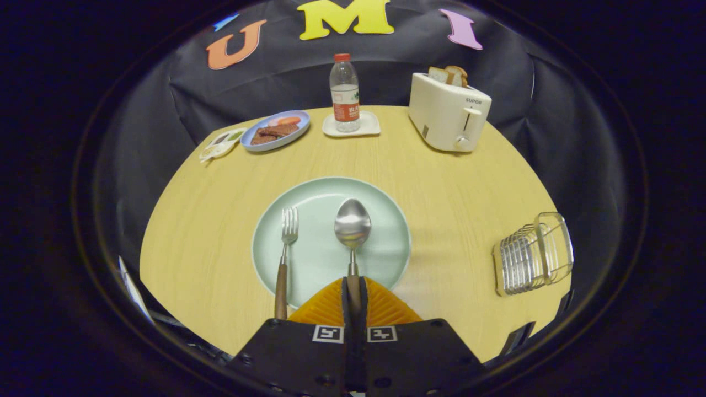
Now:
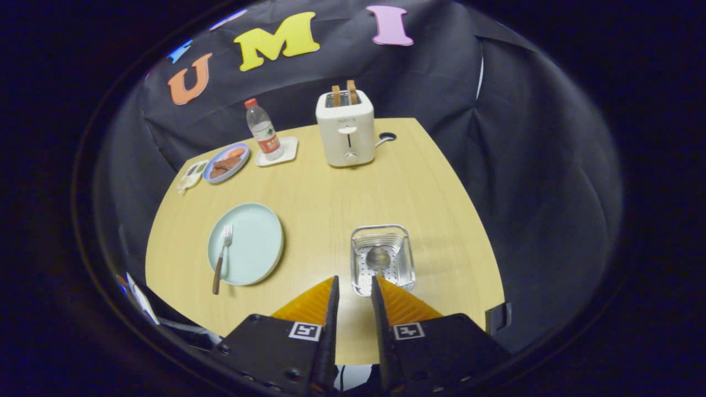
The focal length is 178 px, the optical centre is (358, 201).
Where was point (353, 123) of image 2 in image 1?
[477, 106]
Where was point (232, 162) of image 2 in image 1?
[286, 128]
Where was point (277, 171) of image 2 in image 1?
[357, 145]
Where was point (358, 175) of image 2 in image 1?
[465, 162]
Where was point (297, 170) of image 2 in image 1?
[386, 146]
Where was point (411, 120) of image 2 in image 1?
hidden
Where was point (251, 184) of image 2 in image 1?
[320, 157]
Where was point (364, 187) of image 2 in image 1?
[474, 176]
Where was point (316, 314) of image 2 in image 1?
on the gripper
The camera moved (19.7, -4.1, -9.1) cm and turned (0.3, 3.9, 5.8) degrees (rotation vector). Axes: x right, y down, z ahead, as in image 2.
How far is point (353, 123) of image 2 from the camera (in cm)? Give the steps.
Same point in image 1: (477, 106)
Lens distortion: too large to triangulate
Depth by eye ≈ 33.8 cm
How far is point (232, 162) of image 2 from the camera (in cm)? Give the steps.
Same point in image 1: (286, 128)
Lens distortion: too large to triangulate
Depth by eye ≈ 48.8 cm
